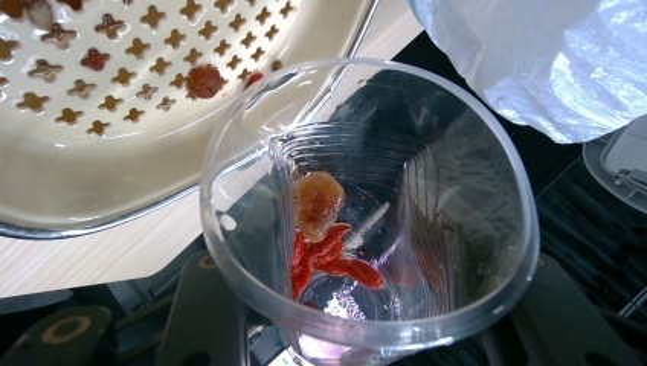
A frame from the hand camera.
How much distance lies between the surface at [594, 54] and the surface at [83, 250], point to point in centimeters?
=> 39.1
Which one is more distant from the lens: the surface at [397, 38] or the surface at [496, 19]?
=> surface at [397, 38]
Please tell me the depth of the surface at [479, 66] as seen from the camera. Measure in centimeters.
=> 18.9
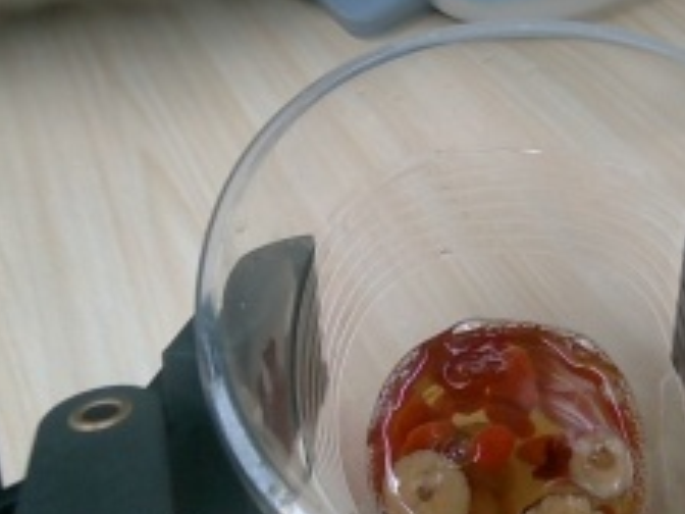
How much distance lies between the surface at [564, 451] and the surface at [573, 500], point to point in centimeters?
=> 0.7
Which one is more distant from the lens: the surface at [65, 87] or the surface at [533, 442]?
=> surface at [65, 87]
Please tell me the depth of the surface at [163, 298] as seen from the camera. Measure in centimeters.
=> 21.2
